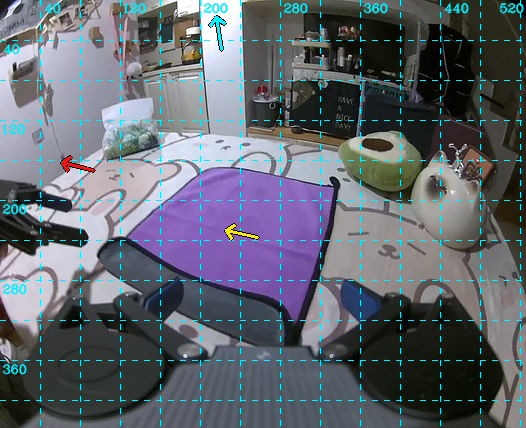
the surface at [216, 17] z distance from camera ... 157.6 cm.
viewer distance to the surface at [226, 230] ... 36.8 cm.
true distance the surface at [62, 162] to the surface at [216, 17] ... 181.4 cm.
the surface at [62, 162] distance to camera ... 78.9 cm.
